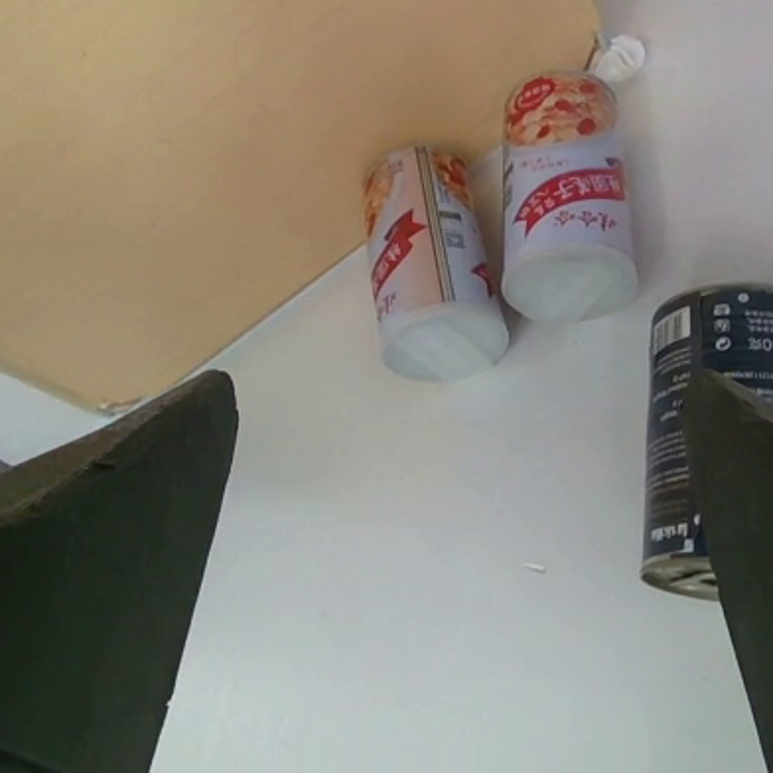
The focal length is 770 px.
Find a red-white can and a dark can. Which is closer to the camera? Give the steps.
Red-white can: pixel (566, 210), depth ≈ 36.5 cm
Dark can: pixel (760, 334), depth ≈ 28.7 cm
Compare the depths: 28.7 < 36.5
Closer: dark can
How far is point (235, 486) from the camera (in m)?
0.454
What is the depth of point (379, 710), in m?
0.352
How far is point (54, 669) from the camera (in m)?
0.084
